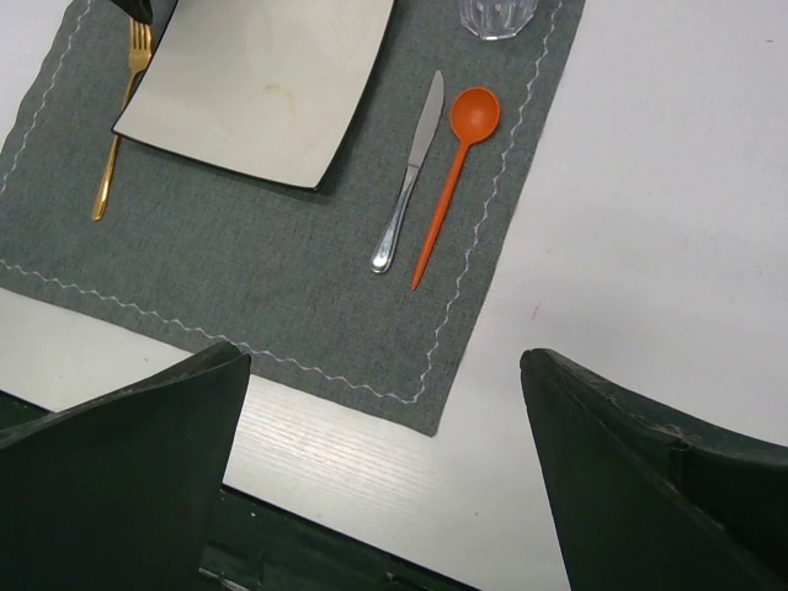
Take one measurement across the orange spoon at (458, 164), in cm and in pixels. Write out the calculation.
Physical span ≈ 16.9 cm
Endpoints: (419, 282), (484, 88)
Apparent span = √((484 - 419)² + (282 - 88)²) = 205 px
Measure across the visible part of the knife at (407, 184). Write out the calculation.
Physical span ≈ 17.9 cm
Endpoints: (377, 273), (443, 79)
Apparent span = √((443 - 377)² + (273 - 79)²) = 205 px
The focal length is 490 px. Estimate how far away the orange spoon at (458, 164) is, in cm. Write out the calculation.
Depth = focal length × physical span / apparent span = 490 × 16.9 / 205 = 40.4 cm
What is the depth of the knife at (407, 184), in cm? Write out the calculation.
Depth = focal length × physical span / apparent span = 490 × 17.9 / 205 = 42.8 cm
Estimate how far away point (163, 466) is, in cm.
9.5
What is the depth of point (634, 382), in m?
0.36
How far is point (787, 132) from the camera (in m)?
0.37
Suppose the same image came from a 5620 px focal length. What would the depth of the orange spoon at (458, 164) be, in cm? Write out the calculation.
Depth = focal length × physical span / apparent span = 5620 × 16.9 / 205 = 463.3 cm
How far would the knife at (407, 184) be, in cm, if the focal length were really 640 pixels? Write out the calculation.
Depth = focal length × physical span / apparent span = 640 × 17.9 / 205 = 55.9 cm
